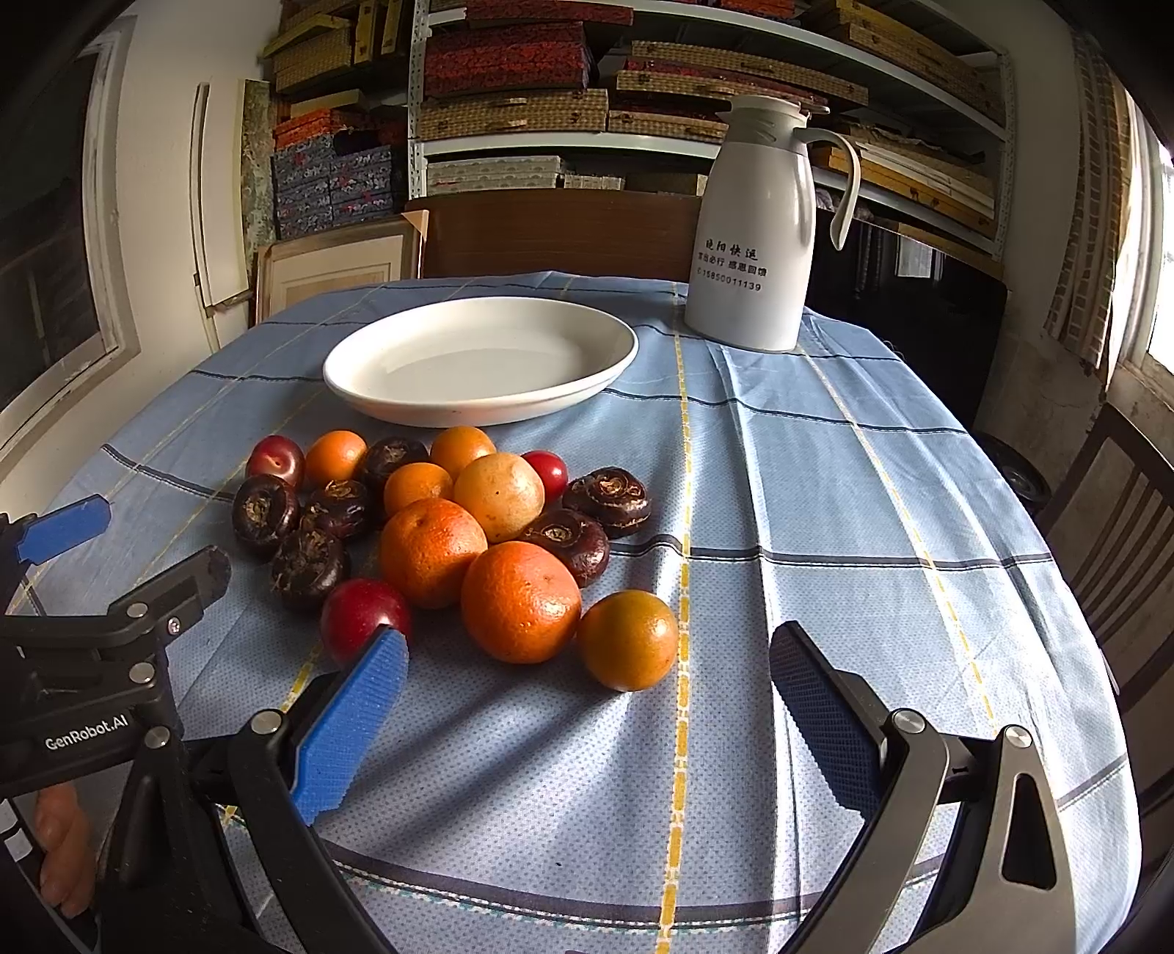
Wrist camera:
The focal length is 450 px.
1. Considering the location of the orange fruit at column 519, row 597, what displacement along the camera's left/right, up/down and forward/back would the blue checked cloth at column 536, row 809 need to reach it?
[A] left by 0.3 inches; up by 2.6 inches; forward by 1.2 inches
[B] left by 0.3 inches; down by 2.6 inches; forward by 1.2 inches
[A]
2. Is the orange fruit at column 519, row 597 narrow enough for gripper fingers that max out at 3.8 inches?
[A] Yes
[B] No
[A]
3. Is the white plate at column 475, row 362 down or up from the brownish orange at column 430, row 544, going by the image?
[A] up
[B] down
[A]
4. The white jug at column 756, row 230 is where the blue checked cloth at column 536, row 809 has to end up. Which way does it move, left or right?
[A] right
[B] left
[A]
5. quick one: does the white jug at column 756, row 230 move right or left to get to the white plate at column 475, row 362?
[A] left
[B] right
[A]
6. with the white jug at column 756, row 230 as reference, is the orange fruit at column 519, row 597 up or down in the image
[A] down
[B] up
[A]
7. The white jug at column 756, row 230 is fixed in place; which horizontal direction should the brownish orange at column 430, row 544 be shifted to reach it?
[A] right
[B] left
[A]
8. To reach the blue checked cloth at column 536, row 809, which is stationary, would the white jug at column 756, row 230 move closer to the camera or farther from the camera?
[A] farther
[B] closer
[B]
